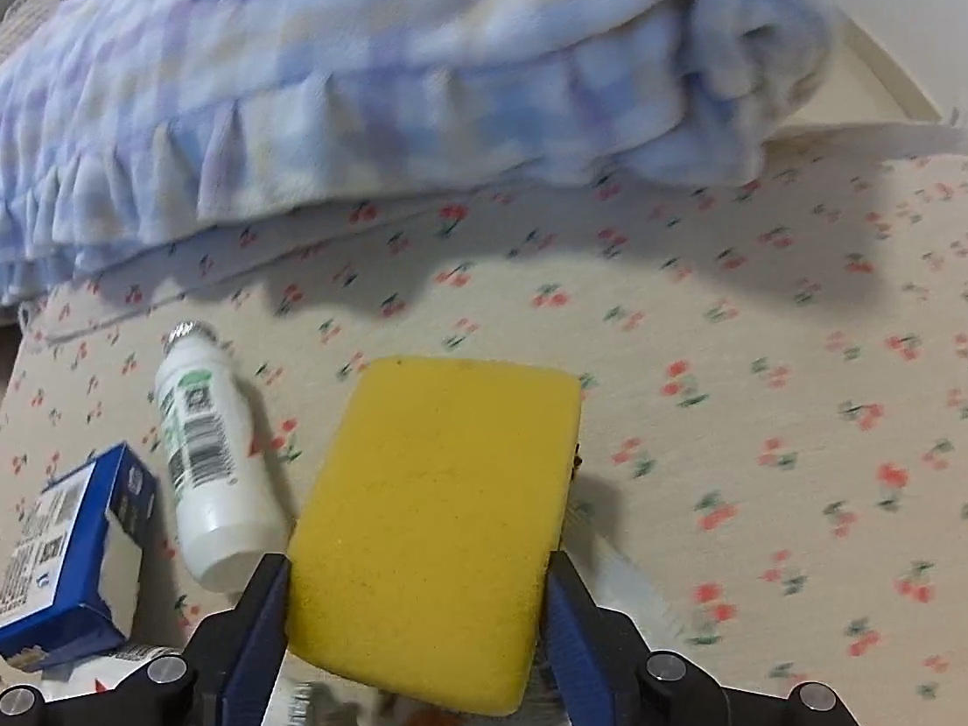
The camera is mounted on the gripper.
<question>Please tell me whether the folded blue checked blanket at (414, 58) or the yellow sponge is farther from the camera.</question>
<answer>the folded blue checked blanket</answer>
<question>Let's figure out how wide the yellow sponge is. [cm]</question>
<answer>about 5.9 cm</answer>
